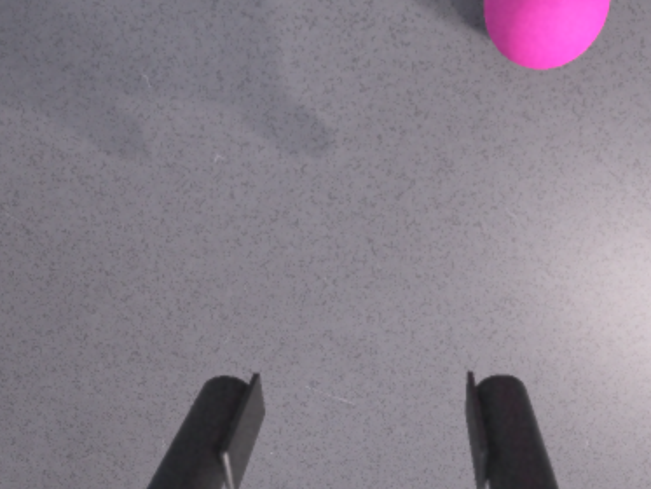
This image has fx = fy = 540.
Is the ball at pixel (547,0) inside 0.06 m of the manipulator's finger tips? no
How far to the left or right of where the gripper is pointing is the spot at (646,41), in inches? 3.5 in right, roughly.
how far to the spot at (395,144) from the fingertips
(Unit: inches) Distance is 3.9 in.
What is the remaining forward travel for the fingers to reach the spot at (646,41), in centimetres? Estimated 9.2 cm.
